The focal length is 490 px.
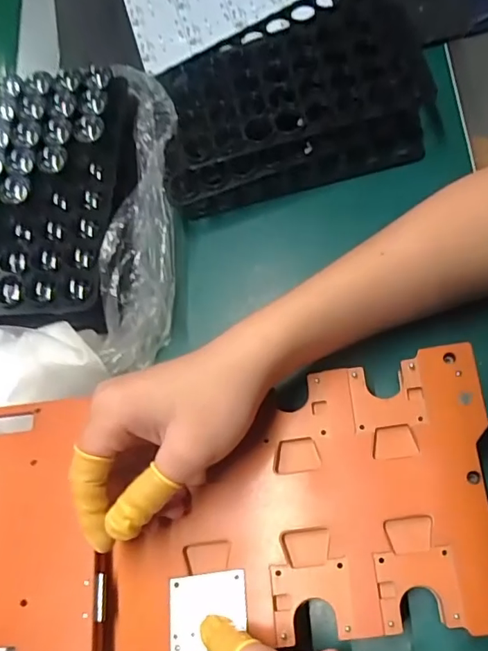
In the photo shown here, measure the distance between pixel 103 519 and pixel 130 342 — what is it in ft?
0.48

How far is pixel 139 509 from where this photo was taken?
0.25 metres

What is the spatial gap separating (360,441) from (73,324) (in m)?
0.21

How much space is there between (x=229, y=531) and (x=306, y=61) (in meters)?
0.35

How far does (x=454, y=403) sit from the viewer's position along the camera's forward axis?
0.911 ft

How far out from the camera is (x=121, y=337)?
0.37 meters

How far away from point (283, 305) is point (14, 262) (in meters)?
0.20

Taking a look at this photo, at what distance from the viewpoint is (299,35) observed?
443 millimetres

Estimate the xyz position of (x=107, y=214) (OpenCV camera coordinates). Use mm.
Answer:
(-91, -70, 386)

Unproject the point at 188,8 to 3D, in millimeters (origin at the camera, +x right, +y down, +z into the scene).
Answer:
(-41, -274, 526)

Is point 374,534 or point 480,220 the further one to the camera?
point 480,220

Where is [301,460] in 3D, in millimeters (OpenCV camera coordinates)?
(36, 84, 286)

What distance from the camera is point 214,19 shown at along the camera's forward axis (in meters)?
0.51

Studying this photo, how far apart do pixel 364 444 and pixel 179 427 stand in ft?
0.37

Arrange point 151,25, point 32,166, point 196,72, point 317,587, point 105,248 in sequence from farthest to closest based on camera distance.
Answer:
point 151,25 → point 196,72 → point 32,166 → point 105,248 → point 317,587

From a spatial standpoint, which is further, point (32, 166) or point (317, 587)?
point (32, 166)

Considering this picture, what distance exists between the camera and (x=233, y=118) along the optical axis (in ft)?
1.33

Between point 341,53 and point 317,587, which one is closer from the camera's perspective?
point 317,587

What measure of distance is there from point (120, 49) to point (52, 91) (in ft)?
0.69

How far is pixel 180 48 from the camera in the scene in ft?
1.66

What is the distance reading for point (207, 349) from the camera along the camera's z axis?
27.7 cm

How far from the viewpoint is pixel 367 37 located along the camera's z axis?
418mm

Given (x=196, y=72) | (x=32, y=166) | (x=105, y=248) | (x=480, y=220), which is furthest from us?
(x=196, y=72)
